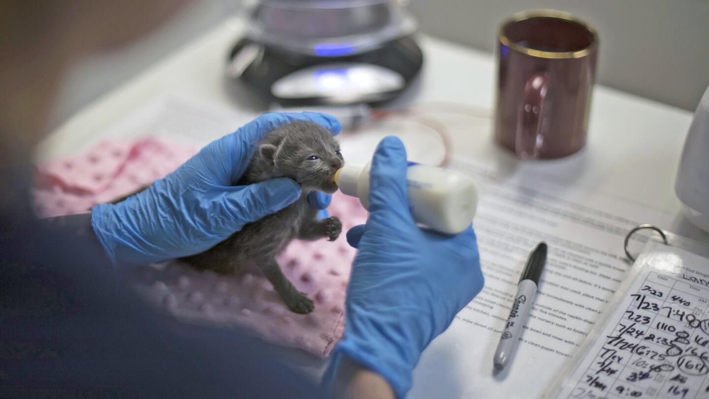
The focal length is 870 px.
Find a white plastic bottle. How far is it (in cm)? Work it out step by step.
Pixel: (423, 194)
Edge pixels: (334, 175), (477, 205)
Span in pixels = sqrt((477 - 334)^2 + (205 - 175)^2) = 146 px
Physical span ≈ 8.6 cm
Distance from the camera = focal length * physical span / span in pixels = 870 * 8.6 / 146 = 51.2 cm
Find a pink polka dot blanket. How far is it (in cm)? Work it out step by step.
Pixel: (212, 288)
Edge pixels: (39, 166), (342, 322)
Span in pixels = sqrt((342 - 39)^2 + (322 - 166)^2) = 341 px
Physical span ≈ 24.1 cm
Distance from the camera = focal length * physical span / span in pixels = 870 * 24.1 / 341 = 61.5 cm
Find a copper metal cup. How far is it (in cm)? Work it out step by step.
Pixel: (544, 83)
Edge pixels: (539, 157), (550, 10)
Span in pixels = sqrt((550 - 539)^2 + (157 - 10)^2) = 147 px
Physical span ≈ 12.0 cm
Distance from the camera = focal length * physical span / span in pixels = 870 * 12.0 / 147 = 71.0 cm
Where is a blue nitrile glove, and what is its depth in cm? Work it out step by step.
Pixel: (200, 199)
Edge pixels: (106, 250), (338, 125)
Span in pixels = sqrt((338 - 106)^2 + (250 - 125)^2) = 264 px
Physical span ≈ 17.5 cm
Distance from the camera = focal length * physical span / span in pixels = 870 * 17.5 / 264 = 57.7 cm
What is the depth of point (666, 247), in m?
0.61
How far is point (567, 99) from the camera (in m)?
0.69
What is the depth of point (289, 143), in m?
0.56
